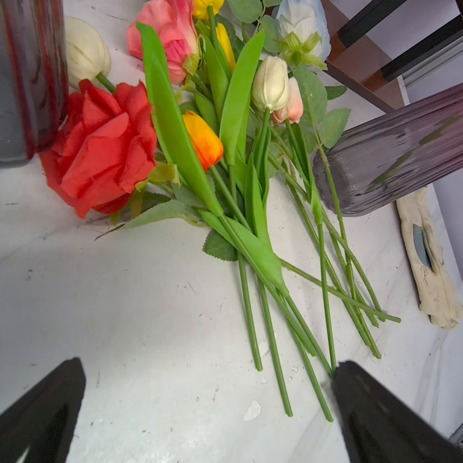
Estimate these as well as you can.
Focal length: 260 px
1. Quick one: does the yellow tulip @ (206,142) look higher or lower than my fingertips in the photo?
higher
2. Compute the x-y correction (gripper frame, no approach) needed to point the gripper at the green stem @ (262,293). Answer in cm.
right: 4.5 cm and down: 6.5 cm
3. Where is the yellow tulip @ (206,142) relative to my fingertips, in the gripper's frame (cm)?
left: 0.4 cm, up: 5.4 cm and forward: 13.7 cm
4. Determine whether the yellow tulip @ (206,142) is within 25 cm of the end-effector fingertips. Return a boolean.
true
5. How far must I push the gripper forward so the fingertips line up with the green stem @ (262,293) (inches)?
approx. 4.7 in
